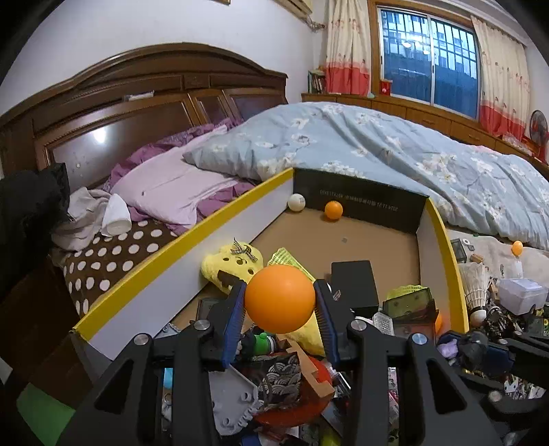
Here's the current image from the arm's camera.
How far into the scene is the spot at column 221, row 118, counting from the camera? about 978 mm
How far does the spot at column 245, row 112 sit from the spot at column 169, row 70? about 576 mm
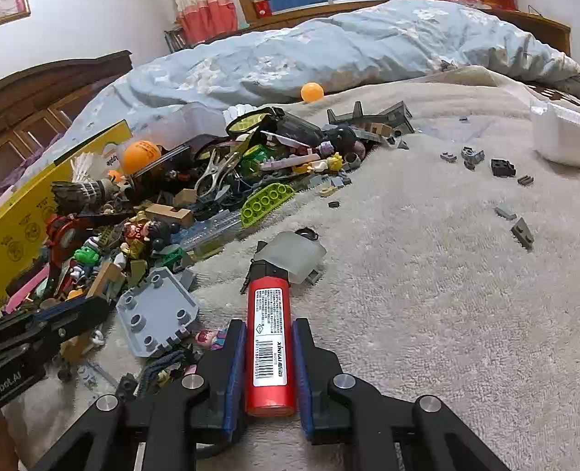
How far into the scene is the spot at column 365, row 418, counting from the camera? about 60 mm
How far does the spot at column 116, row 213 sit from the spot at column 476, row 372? about 300 mm
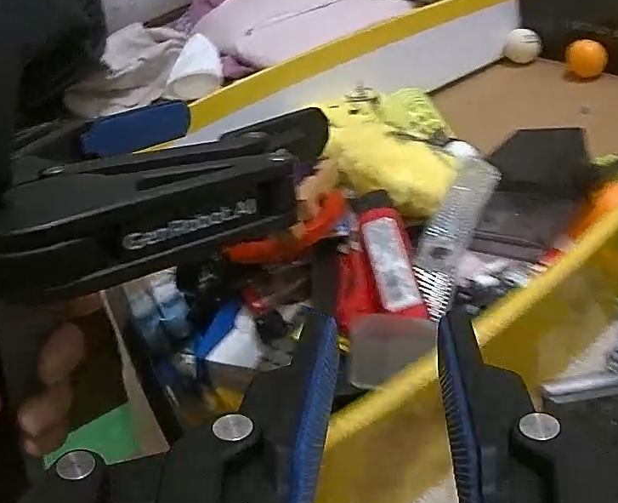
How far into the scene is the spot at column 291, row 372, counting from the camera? about 101 mm
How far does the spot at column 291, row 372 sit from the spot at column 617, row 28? about 497 mm
